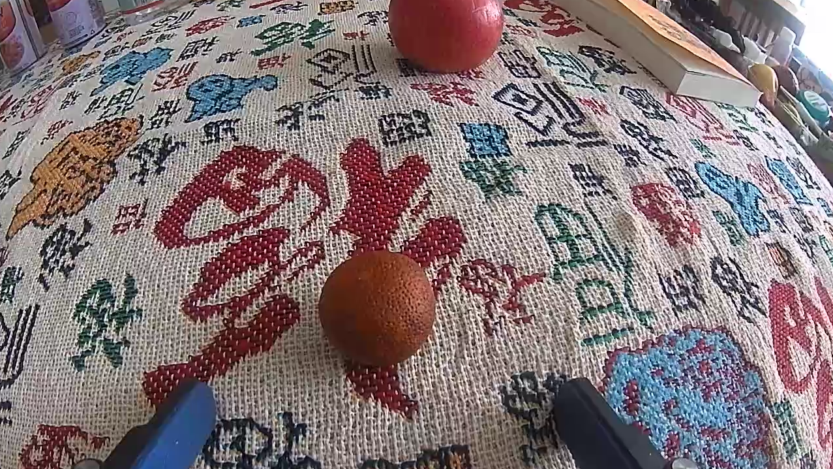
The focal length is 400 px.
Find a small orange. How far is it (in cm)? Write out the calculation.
Location: (378, 309)
Edges: (329, 342), (426, 275)
Size in the image = sqrt((426 - 329)^2 + (342 - 275)^2) = 118 px
True size: about 3.3 cm
Depth = focal length * true size / size in the image = 400 * 3.3 / 118 = 11.2 cm
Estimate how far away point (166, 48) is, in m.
0.268
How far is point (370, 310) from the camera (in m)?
0.103
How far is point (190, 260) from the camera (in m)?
0.139
